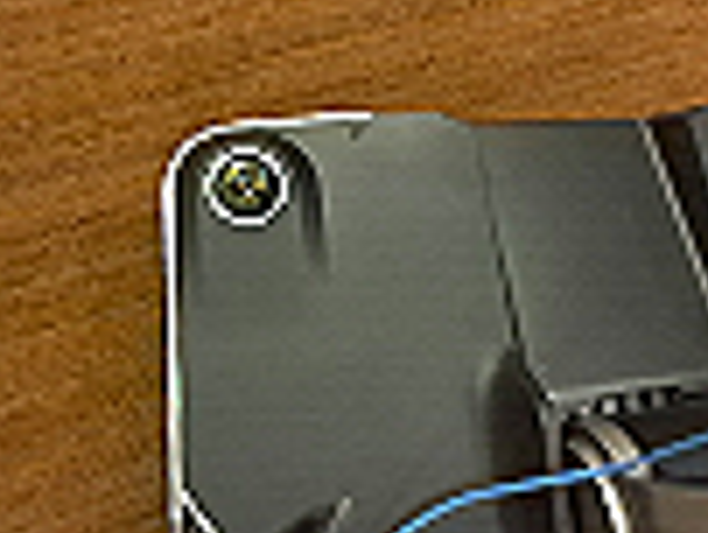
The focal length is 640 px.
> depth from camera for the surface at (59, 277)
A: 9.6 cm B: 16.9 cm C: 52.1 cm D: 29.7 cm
C
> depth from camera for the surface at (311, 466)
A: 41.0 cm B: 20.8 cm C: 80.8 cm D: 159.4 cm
A
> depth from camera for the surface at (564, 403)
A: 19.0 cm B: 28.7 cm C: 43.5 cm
C
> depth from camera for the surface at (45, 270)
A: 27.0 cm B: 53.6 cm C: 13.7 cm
B
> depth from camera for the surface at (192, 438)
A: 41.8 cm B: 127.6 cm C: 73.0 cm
A
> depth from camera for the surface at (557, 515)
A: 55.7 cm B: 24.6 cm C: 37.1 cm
C
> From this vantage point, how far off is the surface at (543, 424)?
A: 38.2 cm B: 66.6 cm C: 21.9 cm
A
